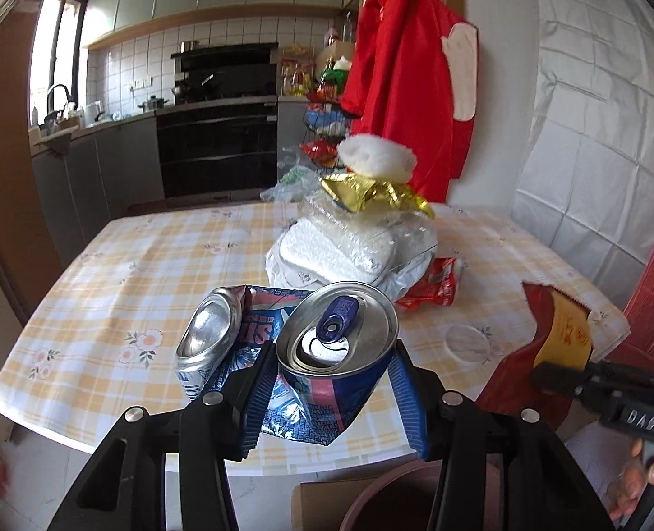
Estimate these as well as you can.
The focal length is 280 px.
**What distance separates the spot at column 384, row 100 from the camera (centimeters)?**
That's 58.5 cm.

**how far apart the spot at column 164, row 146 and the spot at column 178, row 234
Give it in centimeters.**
The distance is about 164.7 cm.

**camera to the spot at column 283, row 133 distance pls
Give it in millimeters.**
The depth is 1805 mm.

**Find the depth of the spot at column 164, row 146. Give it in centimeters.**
That's 165.9 cm.

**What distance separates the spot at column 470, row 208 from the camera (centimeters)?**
76.7 cm, roughly.

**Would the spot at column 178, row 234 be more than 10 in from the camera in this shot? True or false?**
True.

